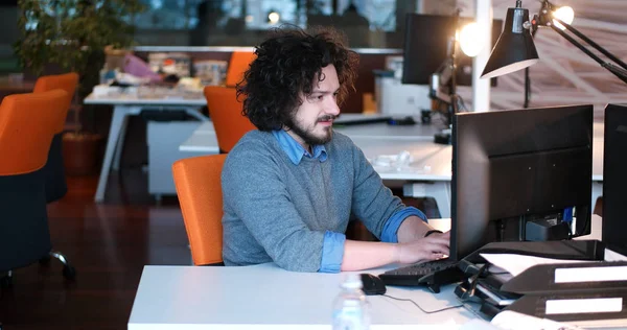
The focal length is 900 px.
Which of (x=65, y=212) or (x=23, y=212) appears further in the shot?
(x=65, y=212)

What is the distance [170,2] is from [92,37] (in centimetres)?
155

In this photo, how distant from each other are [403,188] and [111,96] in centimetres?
333

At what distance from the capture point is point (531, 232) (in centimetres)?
205

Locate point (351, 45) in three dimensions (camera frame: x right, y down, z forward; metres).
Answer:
(0.36, -1.13, 8.52)

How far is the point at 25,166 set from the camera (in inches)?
140

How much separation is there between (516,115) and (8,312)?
2694 mm

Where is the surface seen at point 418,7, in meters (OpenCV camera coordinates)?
(0.98, -1.47, 8.47)

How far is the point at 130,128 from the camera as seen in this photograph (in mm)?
7961

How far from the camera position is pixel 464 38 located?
3426 millimetres

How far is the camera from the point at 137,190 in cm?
673

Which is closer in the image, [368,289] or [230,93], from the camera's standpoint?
[368,289]

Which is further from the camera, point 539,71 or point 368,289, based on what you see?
point 539,71

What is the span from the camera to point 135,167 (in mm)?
7809

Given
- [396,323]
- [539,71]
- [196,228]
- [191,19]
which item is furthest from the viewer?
[191,19]

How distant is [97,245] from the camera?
16.6ft

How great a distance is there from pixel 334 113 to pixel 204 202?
0.42 metres

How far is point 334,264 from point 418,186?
1.42m

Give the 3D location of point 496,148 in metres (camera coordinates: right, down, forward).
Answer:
(0.39, -0.03, 1.91)

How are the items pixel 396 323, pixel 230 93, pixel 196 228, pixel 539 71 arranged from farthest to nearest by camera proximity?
pixel 539 71, pixel 230 93, pixel 196 228, pixel 396 323

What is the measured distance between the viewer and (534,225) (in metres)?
2.05

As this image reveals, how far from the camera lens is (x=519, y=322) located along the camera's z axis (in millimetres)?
1729

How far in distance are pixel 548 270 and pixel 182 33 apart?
7.06m
